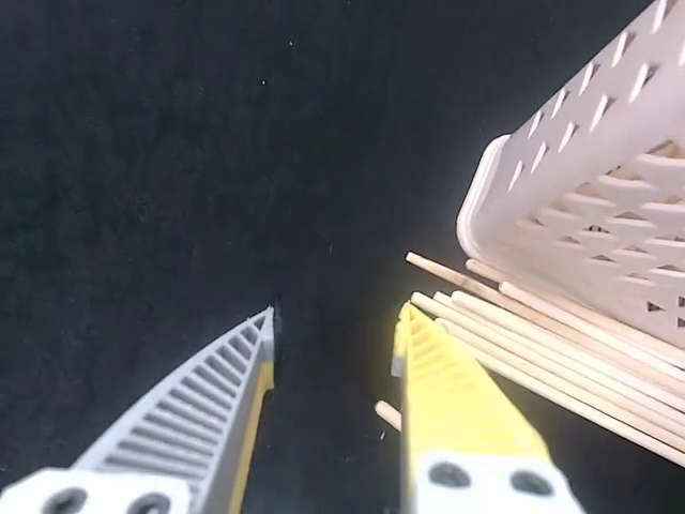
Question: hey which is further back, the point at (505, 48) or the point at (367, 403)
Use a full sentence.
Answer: Measured from the camera, the farther of the point at (505, 48) and the point at (367, 403) is the point at (505, 48).

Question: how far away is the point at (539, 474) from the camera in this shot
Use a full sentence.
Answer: From the lens, the point at (539, 474) is about 7.7 cm away.

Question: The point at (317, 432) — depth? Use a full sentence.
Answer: Relative to the camera, the point at (317, 432) sits at a depth of 20.1 cm.

